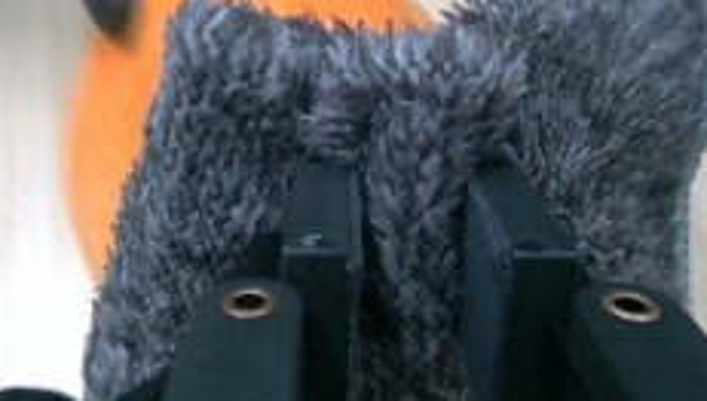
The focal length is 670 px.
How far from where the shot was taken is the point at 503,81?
0.089 metres

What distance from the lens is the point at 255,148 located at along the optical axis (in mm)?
88

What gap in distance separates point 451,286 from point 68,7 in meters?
0.292

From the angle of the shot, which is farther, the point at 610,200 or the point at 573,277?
the point at 610,200

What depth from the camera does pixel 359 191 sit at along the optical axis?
3.55 inches

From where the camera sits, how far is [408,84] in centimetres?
8.6

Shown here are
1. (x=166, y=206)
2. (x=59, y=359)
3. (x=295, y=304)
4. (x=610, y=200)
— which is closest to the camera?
(x=295, y=304)

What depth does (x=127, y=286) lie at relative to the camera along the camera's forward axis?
3.78 inches

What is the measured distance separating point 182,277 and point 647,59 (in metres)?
0.077

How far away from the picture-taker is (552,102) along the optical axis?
0.099m

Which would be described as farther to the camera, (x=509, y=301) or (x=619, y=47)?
(x=619, y=47)

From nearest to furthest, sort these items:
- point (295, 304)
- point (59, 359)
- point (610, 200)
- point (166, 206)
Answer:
point (295, 304), point (166, 206), point (610, 200), point (59, 359)

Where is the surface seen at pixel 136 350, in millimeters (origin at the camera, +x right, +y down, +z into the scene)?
(-32, 22, 98)

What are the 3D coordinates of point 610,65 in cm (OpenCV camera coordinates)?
(3.9, -2.1, 10.1)

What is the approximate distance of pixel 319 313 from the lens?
2.91 inches

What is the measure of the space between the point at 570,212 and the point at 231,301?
61 millimetres

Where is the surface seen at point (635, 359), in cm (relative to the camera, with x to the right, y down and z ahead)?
(2.6, 1.5, 6.4)

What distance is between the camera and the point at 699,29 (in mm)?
106

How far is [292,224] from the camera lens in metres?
0.077

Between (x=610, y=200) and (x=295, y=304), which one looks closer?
(x=295, y=304)

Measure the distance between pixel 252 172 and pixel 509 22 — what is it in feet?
0.140

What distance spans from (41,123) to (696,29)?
0.247 metres
